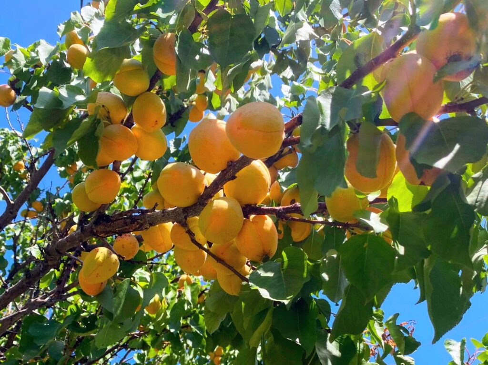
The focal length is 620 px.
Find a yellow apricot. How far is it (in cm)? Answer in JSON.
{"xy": [449, 43], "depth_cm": 44.3}
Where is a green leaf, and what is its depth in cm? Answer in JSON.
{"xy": [444, 296], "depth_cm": 47.1}
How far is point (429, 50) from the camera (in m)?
0.453
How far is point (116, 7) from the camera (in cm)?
59.2
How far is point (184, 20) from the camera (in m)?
0.599
